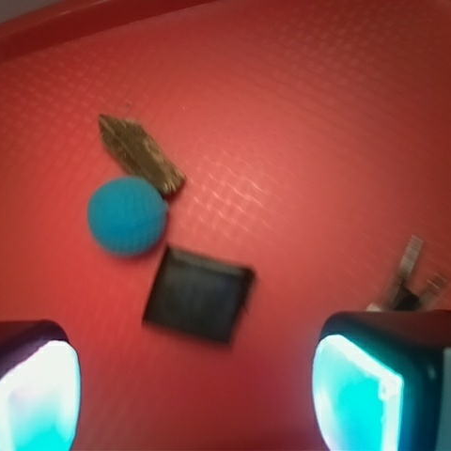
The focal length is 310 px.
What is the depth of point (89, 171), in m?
0.20
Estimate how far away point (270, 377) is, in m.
0.17
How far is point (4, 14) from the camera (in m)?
0.20
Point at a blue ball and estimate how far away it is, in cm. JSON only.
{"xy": [127, 209], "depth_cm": 15.7}
